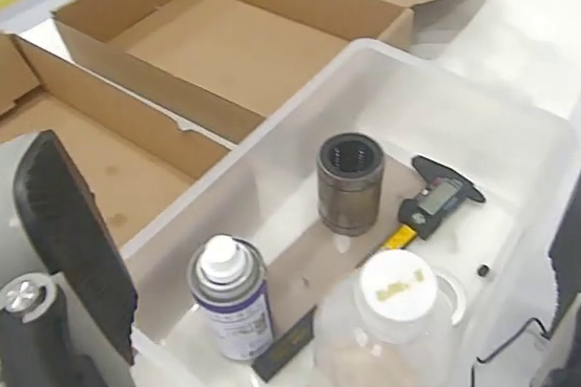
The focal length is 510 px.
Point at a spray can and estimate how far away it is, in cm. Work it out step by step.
Location: (235, 296)
Edges: (197, 303), (267, 294)
Apparent span = sqrt((267 - 197)^2 + (303 - 294)^2) = 71 px
Real span ≈ 3.9 cm
Depth = focal length * real span / apparent span = 510 * 3.9 / 71 = 28.0 cm
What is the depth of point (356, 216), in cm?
39.4
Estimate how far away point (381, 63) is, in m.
0.428
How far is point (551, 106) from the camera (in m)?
0.520
